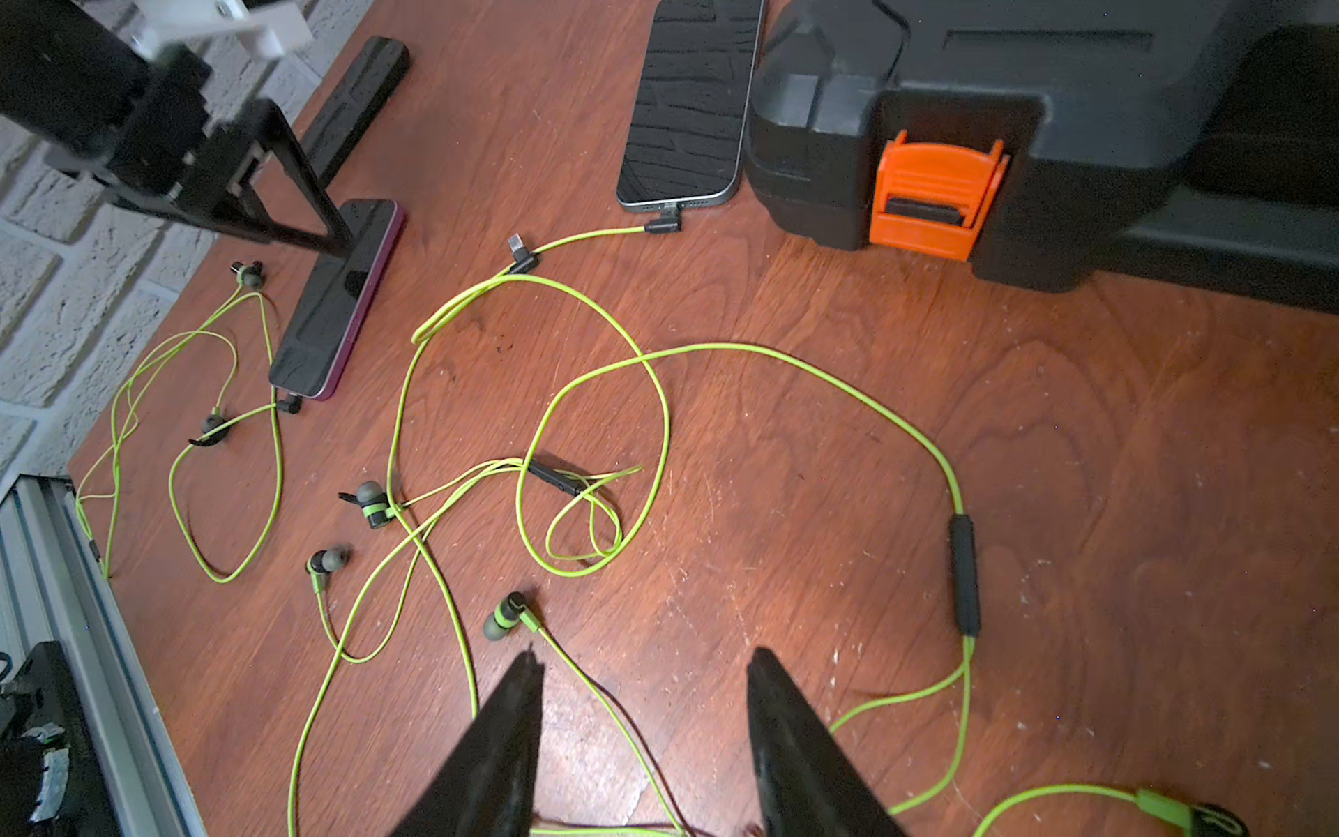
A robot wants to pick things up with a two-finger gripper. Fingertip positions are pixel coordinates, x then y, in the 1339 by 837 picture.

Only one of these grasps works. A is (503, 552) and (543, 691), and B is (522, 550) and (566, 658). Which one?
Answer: A

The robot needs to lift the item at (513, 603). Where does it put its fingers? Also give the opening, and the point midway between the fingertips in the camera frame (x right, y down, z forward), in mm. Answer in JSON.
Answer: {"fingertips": [[501, 581], [529, 669]], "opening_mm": 39, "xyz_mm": [-60, 90, 215]}

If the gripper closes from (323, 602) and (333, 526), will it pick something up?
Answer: Yes

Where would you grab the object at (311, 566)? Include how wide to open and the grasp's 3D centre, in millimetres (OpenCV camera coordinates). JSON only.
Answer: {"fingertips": [[326, 596], [330, 531]], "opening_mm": 34, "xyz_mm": [-182, 82, 268]}

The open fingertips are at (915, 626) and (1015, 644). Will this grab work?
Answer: Yes

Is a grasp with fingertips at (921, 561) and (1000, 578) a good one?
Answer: Yes

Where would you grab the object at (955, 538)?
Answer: [[914, 622], [1016, 642]]

